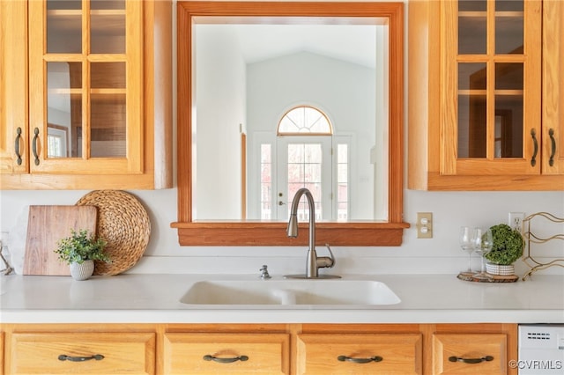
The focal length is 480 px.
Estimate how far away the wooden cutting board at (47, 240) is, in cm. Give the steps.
Endpoints: (26, 234), (95, 234)
Physical span ≈ 28.6 cm
Span in pixels = 95 - 26 = 69 px
Depth = focal length · physical span / span in pixels = 480 · 28.6 / 69 = 199.0 cm
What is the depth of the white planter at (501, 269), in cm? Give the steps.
Endpoints: (485, 268), (514, 271)
Physical span ≈ 11.3 cm
Span in pixels = √((514 - 485)² + (271 - 268)²) = 29 px
Depth = focal length · physical span / span in pixels = 480 · 11.3 / 29 = 187.0 cm
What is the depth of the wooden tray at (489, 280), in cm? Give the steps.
Endpoints: (456, 277), (518, 279)
Physical span ≈ 23.7 cm
Span in pixels = √((518 - 456)² + (279 - 277)²) = 62 px
Depth = focal length · physical span / span in pixels = 480 · 23.7 / 62 = 183.5 cm
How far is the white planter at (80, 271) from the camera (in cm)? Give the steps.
Endpoints: (69, 269), (94, 269)
Physical span ≈ 9.6 cm
Span in pixels = 94 - 69 = 25 px
Depth = focal length · physical span / span in pixels = 480 · 9.6 / 25 = 184.3 cm
